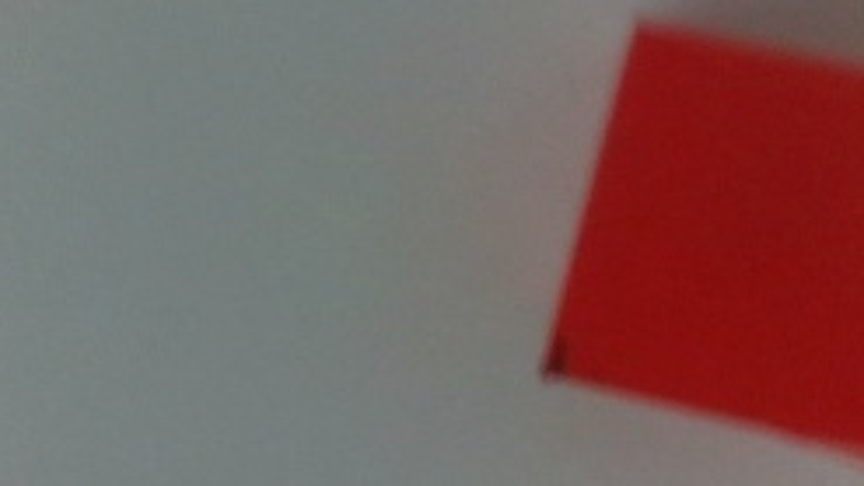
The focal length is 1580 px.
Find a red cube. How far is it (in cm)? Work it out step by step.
Location: (781, 243)
Edge pixels: (731, 421), (830, 57)
Size in pixels = sqrt((830 - 731)^2 + (421 - 57)^2) = 377 px
Actual size: about 4.7 cm
Distance = focal length * actual size / size in pixels = 1580 * 4.7 / 377 = 19.7 cm
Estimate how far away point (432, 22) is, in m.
0.259
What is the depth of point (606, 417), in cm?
26.2
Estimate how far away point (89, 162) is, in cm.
27.1
